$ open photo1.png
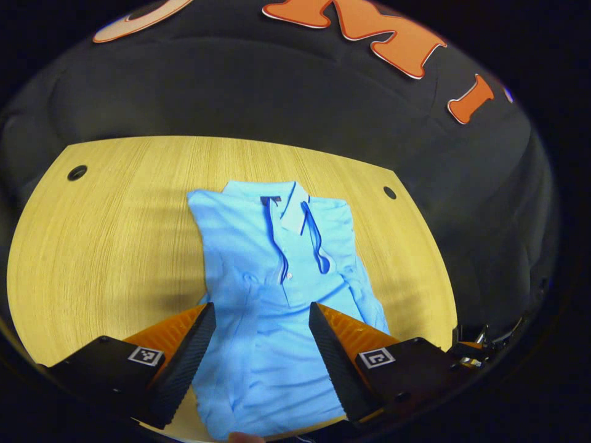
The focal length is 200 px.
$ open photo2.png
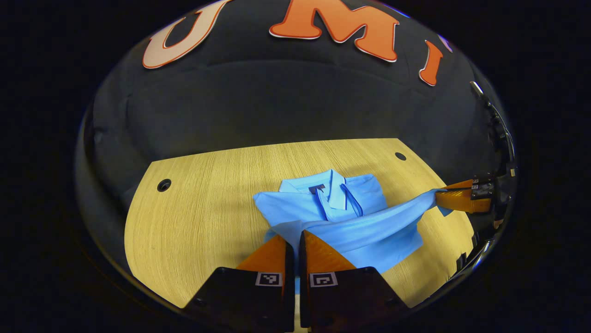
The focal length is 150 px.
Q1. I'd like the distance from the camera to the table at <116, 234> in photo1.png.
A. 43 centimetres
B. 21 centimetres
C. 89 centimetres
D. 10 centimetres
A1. B

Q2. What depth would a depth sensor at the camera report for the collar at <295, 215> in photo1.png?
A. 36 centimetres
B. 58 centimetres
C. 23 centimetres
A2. A

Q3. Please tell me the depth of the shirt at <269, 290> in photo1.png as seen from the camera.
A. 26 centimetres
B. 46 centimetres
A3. A

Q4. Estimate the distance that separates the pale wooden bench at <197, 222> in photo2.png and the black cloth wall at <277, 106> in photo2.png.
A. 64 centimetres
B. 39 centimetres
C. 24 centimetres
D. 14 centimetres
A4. B

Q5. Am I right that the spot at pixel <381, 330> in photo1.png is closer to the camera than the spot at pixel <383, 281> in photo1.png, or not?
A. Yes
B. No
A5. A

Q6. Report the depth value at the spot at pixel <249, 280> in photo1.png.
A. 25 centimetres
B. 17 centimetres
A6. A

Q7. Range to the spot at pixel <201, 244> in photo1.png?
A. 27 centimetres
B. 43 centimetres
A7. A

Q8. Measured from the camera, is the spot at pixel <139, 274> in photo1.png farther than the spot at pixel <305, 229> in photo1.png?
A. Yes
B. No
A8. B

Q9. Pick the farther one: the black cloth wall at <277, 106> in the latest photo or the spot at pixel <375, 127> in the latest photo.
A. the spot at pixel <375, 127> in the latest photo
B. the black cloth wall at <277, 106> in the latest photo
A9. A

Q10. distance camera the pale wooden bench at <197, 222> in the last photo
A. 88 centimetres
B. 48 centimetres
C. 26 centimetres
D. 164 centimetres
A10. C

